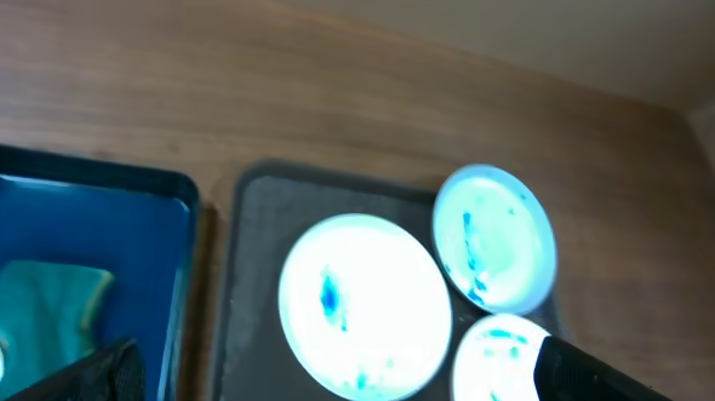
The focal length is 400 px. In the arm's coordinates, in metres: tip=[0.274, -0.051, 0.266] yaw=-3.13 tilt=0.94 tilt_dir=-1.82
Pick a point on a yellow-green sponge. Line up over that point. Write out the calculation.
Yellow-green sponge: at (47, 302)
Going straight down, the gripper lands at: (226, 389)
Gap right in the image ≈ -0.137 m
Gap up in the image ≈ 0.055 m
Image right, in the arm's axes = (cos(yaw), sin(yaw)) = (cos(-3.13), sin(-3.13)) = (-1.000, -0.012)
Image up, in the arm's axes = (-sin(yaw), cos(yaw)) = (0.012, -1.000)
Move = gap right · image right + gap up · image up = -0.137 · (-1.000, -0.012) + 0.055 · (0.012, -1.000) = (0.138, -0.053) m
Goal = tip + move = (0.274, -0.051) + (0.138, -0.053) = (0.412, -0.104) m
Length of the move = √(0.138² + (-0.053)²) = 0.148 m
Already lined up (within 0.02 m)? 0.148 ≥ 0.02, so no
